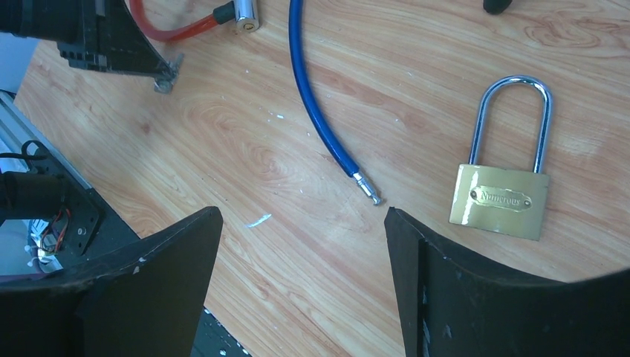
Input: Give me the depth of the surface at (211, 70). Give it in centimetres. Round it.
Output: about 37 centimetres
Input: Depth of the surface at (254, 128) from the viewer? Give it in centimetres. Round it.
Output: about 33 centimetres
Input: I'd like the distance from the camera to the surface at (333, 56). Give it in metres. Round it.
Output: about 0.30 metres
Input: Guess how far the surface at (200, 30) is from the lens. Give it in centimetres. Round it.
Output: about 37 centimetres
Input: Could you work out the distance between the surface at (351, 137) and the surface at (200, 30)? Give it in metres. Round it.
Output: about 0.23 metres
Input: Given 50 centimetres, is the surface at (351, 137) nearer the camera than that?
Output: yes
